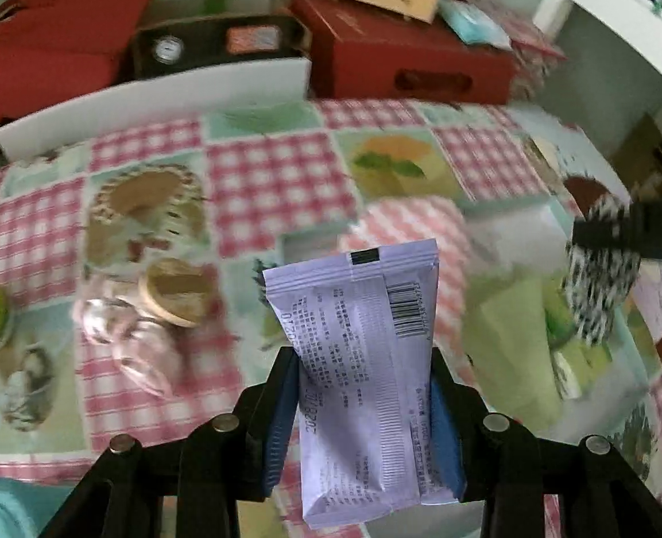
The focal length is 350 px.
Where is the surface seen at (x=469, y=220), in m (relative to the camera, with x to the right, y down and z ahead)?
(0.127, -0.044, 0.303)

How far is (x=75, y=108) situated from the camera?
0.287 meters

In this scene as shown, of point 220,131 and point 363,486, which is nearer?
point 363,486

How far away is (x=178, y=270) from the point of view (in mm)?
224

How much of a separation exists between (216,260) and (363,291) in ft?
0.578

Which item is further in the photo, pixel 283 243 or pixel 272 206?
pixel 272 206

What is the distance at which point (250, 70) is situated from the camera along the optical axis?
339 mm

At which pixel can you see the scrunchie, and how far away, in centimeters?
(596, 292), 15.4 centimeters

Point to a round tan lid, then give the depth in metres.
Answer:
[177,291], 0.213 metres

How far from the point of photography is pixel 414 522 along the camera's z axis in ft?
0.599

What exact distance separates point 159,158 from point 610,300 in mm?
365

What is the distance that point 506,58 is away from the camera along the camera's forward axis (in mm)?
464

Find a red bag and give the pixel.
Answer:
(42, 39)

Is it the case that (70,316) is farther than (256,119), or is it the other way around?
(256,119)

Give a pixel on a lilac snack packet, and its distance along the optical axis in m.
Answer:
(364, 378), 0.109 m

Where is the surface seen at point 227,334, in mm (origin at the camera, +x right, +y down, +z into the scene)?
(-72, 45, 232)

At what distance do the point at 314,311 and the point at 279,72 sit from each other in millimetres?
342

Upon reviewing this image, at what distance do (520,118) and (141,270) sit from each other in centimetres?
51.4

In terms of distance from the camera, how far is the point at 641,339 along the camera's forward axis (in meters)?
0.274

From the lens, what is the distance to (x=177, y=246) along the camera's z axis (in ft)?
0.844

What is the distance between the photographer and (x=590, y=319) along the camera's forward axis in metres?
0.156
